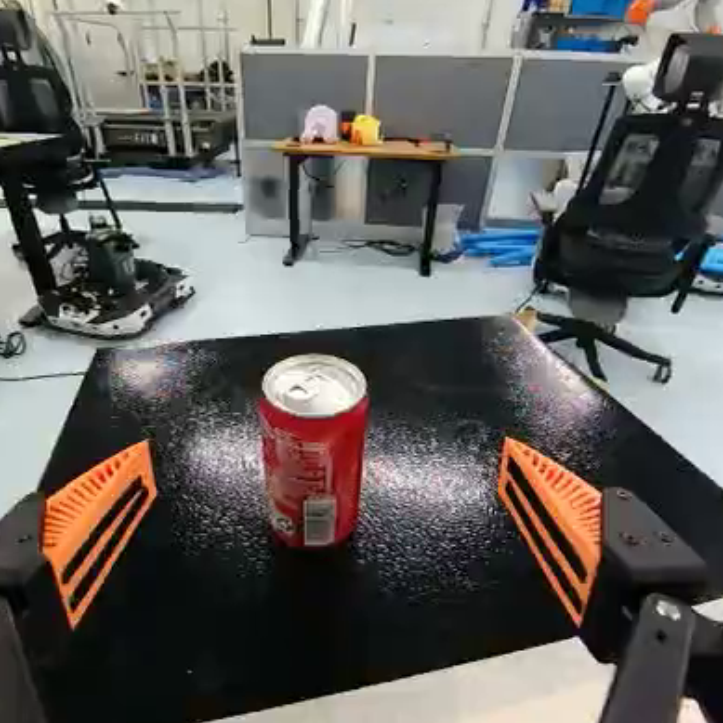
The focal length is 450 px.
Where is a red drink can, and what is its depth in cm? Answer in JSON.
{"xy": [313, 450], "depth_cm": 22.0}
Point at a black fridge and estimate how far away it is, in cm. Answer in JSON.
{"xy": [212, 608], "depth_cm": 23.7}
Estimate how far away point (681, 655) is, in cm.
9.5
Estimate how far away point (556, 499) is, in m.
0.14
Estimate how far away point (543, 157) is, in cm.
278.8
